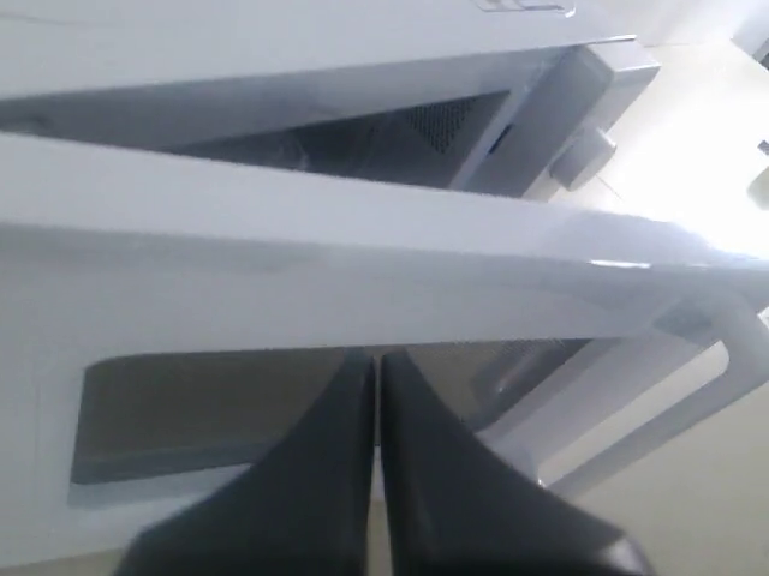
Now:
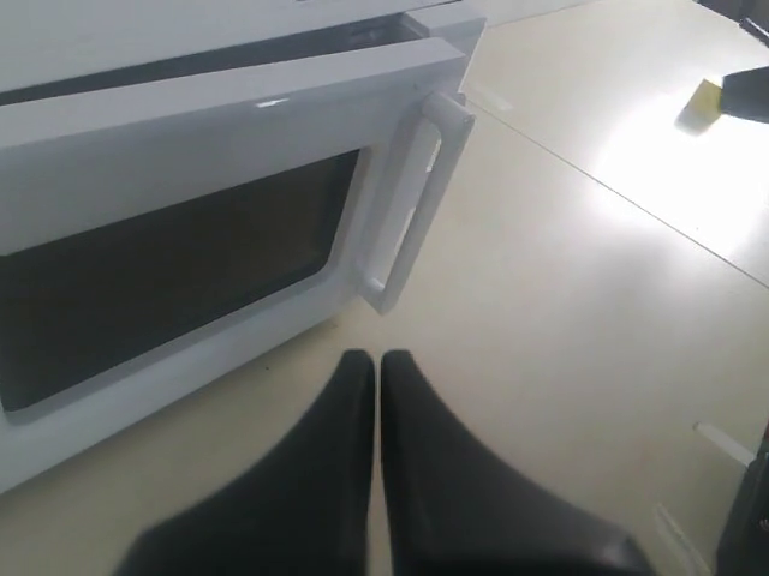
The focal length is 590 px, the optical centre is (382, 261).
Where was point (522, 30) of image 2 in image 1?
hidden
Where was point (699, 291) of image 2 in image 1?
out of view
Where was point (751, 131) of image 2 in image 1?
out of view
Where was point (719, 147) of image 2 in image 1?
out of view
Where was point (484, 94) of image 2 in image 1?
hidden
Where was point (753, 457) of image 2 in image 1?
out of view
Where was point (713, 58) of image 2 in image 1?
out of view
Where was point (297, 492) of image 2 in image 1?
on the gripper
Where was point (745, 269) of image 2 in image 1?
out of view
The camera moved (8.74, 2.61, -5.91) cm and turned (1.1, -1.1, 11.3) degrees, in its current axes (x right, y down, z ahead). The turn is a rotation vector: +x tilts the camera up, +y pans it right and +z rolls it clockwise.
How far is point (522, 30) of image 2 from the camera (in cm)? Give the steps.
In image 1: hidden, so can't triangulate
Estimated depth ~ 120.6 cm
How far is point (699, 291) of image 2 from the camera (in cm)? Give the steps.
In image 1: out of view, so can't triangulate
Estimated depth ~ 69.4 cm
